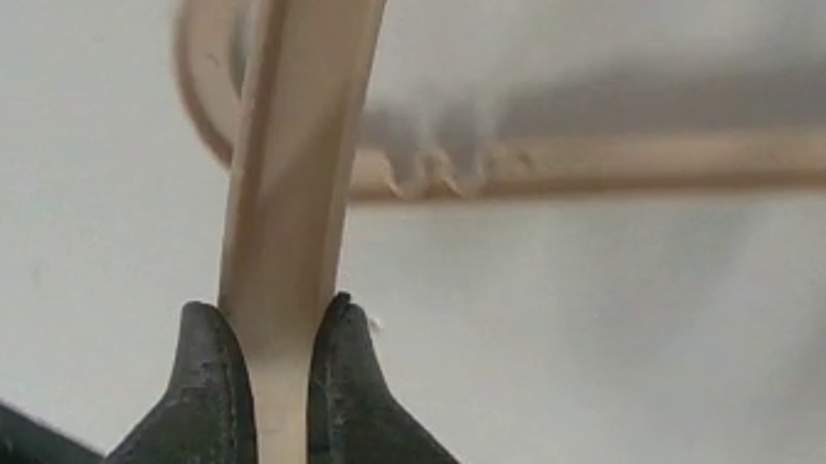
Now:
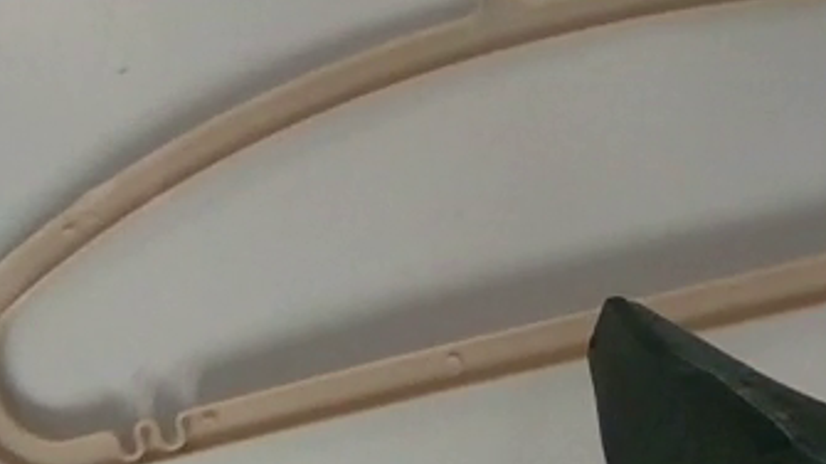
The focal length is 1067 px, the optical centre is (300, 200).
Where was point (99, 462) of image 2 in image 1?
[352, 188]
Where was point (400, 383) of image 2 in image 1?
[782, 168]
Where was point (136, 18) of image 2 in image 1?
out of view
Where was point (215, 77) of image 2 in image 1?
out of view
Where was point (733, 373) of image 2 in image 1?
on the gripper
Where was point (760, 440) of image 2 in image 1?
on the gripper
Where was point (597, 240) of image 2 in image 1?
out of view
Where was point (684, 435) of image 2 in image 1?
on the gripper
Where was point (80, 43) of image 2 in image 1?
out of view
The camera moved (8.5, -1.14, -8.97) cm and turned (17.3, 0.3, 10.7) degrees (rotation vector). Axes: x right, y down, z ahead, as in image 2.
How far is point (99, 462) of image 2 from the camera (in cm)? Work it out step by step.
Same point in image 1: (352, 188)
Lens distortion: small
Without the rotation = (352, 188) rotated by (-17.3, -0.3, -10.7) degrees = (376, 508)
Shift in x = 376 − 99 = 277 px
Pixels from centre = 376 − 300 = 76 px
Depth = (focal length × move right − pixels from centre × move ahead) / shift = (1067 × 8.5 − 76 × (-8.97)) / 277 = (9069.5 − (-681.72)) / 277 = 9751.22 / 277 = 35.2 cm
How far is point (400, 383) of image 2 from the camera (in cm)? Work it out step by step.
Same point in image 1: (782, 168)
Lens distortion: small
Without the rotation = (782, 168) rotated by (-17.3, -0.3, -10.7) degrees = (803, 403)
Shift in x = 803 − 400 = 403 px
Pixels from centre = 803 − 300 = 503 px
Depth = (focal length × move right − pixels from centre × move ahead) / shift = (1067 × 8.5 − 503 × (-8.97)) / 403 = (9069.5 − (-4511.91)) / 403 = 13581.41 / 403 = 33.7 cm
